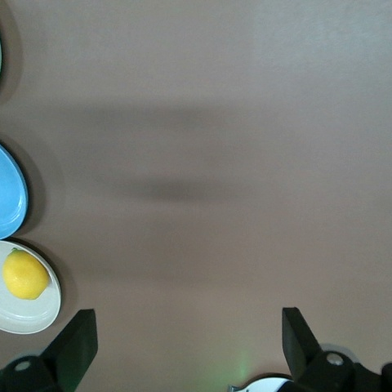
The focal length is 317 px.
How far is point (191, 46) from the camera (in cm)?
39.5
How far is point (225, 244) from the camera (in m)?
0.49
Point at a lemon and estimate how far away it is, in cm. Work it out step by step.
Location: (26, 274)
Endpoints: (5, 260), (42, 292)
Span in the image = √((42 − 5)² + (292 − 260)²) = 49 px
True span ≈ 8.0 cm
Distance from the camera = focal length × true span ÷ span in the image = 317 × 8.0 ÷ 49 = 51.8 cm
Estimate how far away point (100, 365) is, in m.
0.64
